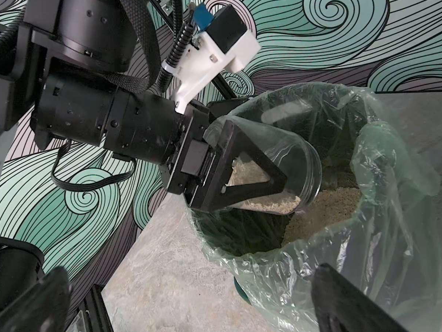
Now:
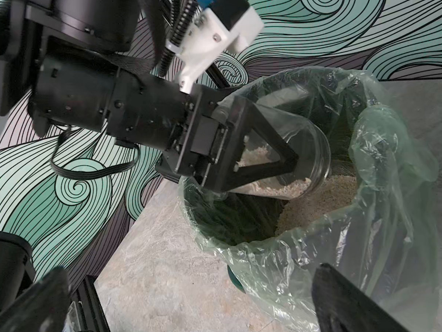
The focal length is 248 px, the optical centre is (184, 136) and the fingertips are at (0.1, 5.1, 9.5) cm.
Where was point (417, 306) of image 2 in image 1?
[420, 319]
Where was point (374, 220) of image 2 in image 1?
[374, 233]
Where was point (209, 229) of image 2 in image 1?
[215, 239]
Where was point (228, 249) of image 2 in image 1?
[233, 260]
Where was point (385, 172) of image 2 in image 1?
[384, 187]
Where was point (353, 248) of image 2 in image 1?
[353, 260]
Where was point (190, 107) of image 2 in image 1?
[183, 129]
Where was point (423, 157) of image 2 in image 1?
[424, 171]
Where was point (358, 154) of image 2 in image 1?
[359, 168]
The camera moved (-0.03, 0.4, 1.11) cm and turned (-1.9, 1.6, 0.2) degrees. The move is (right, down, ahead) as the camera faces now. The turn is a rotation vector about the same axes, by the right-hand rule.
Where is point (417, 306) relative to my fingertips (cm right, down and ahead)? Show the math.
Same point in image 1: (420, 319)
Lens distortion: small
With the camera's turn undone = (420, 319) rotated by (1.9, -1.6, -0.2) degrees = (403, 301)
Shift in x = 403 - 417 = -14 px
Pixels from centre = 403 - 184 = 219 px
Depth = (focal length * move right - pixels from centre * move ahead) / shift = (248 * (-0.03) - 219 * 1.11) / (-14) = (-7.44 - 243.09) / (-14) = -250.53 / (-14) = 17.9 cm
Right of the camera: about 16.8 cm
Down from the camera: about 11.5 cm
Offset = (right, down, depth) - fingertips = (16.8, 11.5, 17.9) - (0.1, 5.1, 9.5) = (16.7, 6.4, 8.4) cm
Would closing now pinch that exact spot? no
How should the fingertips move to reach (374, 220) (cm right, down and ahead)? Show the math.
Same point in image 1: (374, 233)
Lens distortion: small
With the camera's turn undone = (374, 233) rotated by (1.9, -1.6, -0.2) degrees = (361, 221)
Shift in x = 361 - 374 = -13 px
Pixels from centre = 361 - 184 = 177 px
Depth = (focal length * move right - pixels from centre * move ahead) / shift = (248 * (-0.03) - 177 * 1.11) / (-13) = (-7.44 - 196.47) / (-13) = -203.91 / (-13) = 15.7 cm
Right of the camera: about 12.0 cm
Down from the camera: about 4.9 cm
Offset = (right, down, depth) - fingertips = (12.0, 4.9, 15.7) - (0.1, 5.1, 9.5) = (11.9, -0.2, 6.2) cm
Would closing now pinch that exact spot? no
